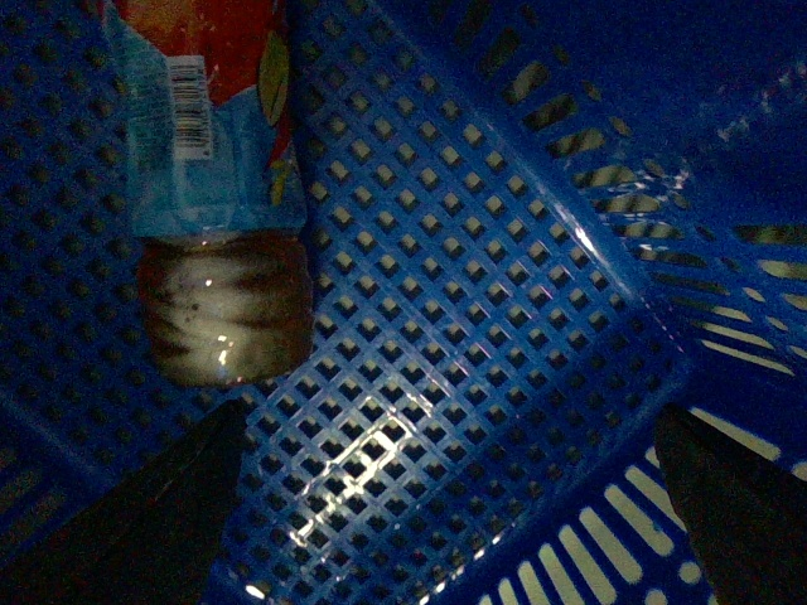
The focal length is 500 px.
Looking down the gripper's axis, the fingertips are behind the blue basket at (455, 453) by 10.5 centimetres.
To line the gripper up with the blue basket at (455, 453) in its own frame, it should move 1.8 centimetres to the right and 11.8 centimetres down.
